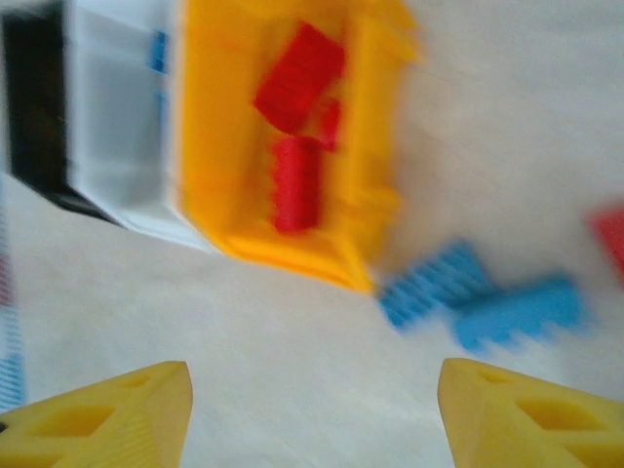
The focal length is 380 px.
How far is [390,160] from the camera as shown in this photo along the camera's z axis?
24.6cm

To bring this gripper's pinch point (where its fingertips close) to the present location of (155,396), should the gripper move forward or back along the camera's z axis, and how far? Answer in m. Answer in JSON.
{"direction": "back", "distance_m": 0.019}

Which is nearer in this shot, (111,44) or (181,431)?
(181,431)

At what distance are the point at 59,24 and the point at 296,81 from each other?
22.4 centimetres

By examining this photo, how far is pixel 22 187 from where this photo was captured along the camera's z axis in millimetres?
517

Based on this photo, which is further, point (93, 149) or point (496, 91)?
point (93, 149)

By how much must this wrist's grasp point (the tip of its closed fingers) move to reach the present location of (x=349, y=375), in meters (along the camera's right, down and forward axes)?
(0.030, 0.069, 0.189)

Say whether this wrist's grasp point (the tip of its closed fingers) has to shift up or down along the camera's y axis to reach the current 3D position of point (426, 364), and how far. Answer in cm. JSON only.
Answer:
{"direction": "down", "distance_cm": 4.9}

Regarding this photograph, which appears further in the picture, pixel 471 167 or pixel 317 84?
pixel 317 84

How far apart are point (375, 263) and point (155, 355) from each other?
0.899ft

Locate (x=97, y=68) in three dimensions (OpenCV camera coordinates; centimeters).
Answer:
(-16.1, -12.8, 29.1)

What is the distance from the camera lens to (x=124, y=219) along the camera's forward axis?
0.330 metres

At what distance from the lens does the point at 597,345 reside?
0.656ft

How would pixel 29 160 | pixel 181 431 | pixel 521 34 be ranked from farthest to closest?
pixel 29 160 → pixel 521 34 → pixel 181 431

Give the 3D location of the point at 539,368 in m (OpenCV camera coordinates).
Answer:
(0.132, 0.075, 0.215)

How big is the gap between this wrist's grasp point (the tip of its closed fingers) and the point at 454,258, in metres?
0.148

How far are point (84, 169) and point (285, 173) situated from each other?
0.168 meters

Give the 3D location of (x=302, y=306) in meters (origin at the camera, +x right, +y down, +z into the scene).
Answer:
(-0.004, 0.055, 0.297)

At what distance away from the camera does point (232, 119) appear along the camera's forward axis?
255 millimetres

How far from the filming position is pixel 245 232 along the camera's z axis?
266 millimetres

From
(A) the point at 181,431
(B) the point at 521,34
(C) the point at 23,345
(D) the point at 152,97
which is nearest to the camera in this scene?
(A) the point at 181,431

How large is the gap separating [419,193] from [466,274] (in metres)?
0.058

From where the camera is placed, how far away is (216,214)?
0.260m

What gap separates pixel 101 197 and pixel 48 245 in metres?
0.255

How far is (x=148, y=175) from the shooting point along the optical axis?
1.130ft

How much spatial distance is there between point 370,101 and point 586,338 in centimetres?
16.9

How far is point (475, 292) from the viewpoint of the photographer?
0.210 meters
